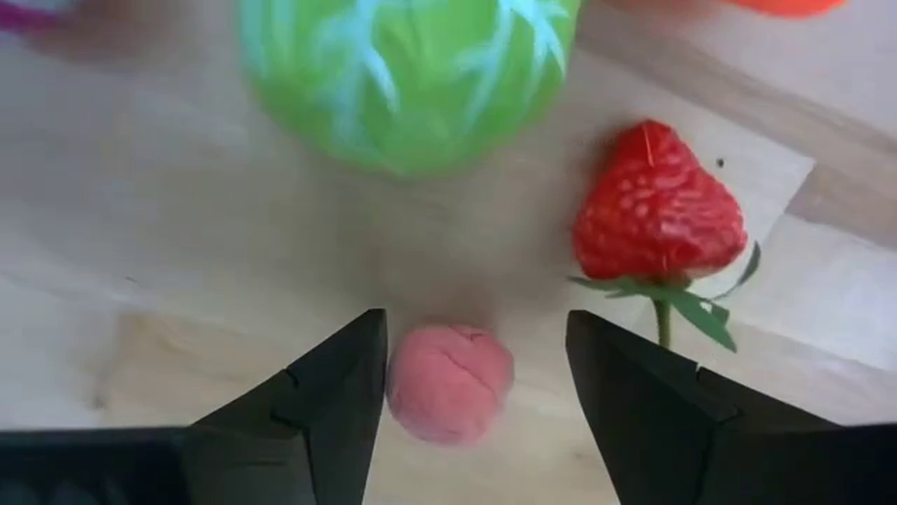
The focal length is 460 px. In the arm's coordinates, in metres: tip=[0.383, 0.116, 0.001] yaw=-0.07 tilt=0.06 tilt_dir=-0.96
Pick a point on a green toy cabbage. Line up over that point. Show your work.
Green toy cabbage: at (402, 79)
Where the gripper would land: (490, 325)
Error right in the image ≈ -0.017 m
Error up in the image ≈ 0.058 m
Image right, in the arm's axes = (cos(yaw), sin(yaw)) = (cos(-0.07), sin(-0.07)) = (0.998, -0.070)
Image up, in the arm's axes = (-sin(yaw), cos(yaw)) = (0.070, 0.998)
Move = error right * image right + error up * image up = -0.017 * (0.998, -0.070) + 0.058 * (0.070, 0.998) = (-0.013, 0.059) m
Target = tip + move = (0.383, 0.116) + (-0.013, 0.059) = (0.370, 0.175) m
Distance to move = sqrt((-0.013)^2 + 0.059^2) = 0.060 m
Lined up to begin with (within 0.02 m)? 0.060 >= 0.02, so no
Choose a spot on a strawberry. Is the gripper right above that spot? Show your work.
Strawberry: at (659, 229)
Where the gripper would land: (490, 325)
Error right in the image ≈ 0.029 m
Error up in the image ≈ 0.030 m
Image right, in the arm's axes = (cos(yaw), sin(yaw)) = (cos(-0.07), sin(-0.07)) = (0.998, -0.070)
Image up, in the arm's axes = (-sin(yaw), cos(yaw)) = (0.070, 0.998)
Move = error right * image right + error up * image up = 0.029 * (0.998, -0.070) + 0.030 * (0.070, 0.998) = (0.031, 0.028) m
Target = tip + move = (0.383, 0.116) + (0.031, 0.028) = (0.414, 0.144) m
Distance to move = sqrt(0.031^2 + 0.028^2) = 0.042 m
Lined up (within 0.02 m)? 0.042 >= 0.02, so no
